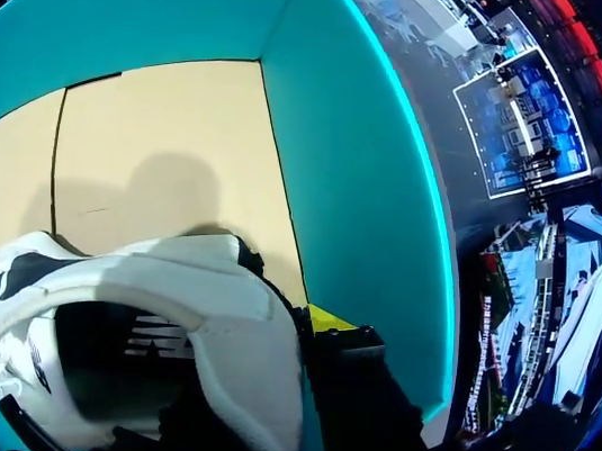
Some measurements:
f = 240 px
From where the picture was taken, the spot at x=286, y=222 is about 202 mm away.
Of the spot at x=367, y=125 and the spot at x=328, y=200, the one nearer the lens is the spot at x=367, y=125.
The spot at x=328, y=200 and the spot at x=350, y=197 sit about 23 mm from each other.
From the camera's viewpoint, the farther of the spot at x=176, y=54 and the spot at x=350, y=197 is the spot at x=176, y=54.
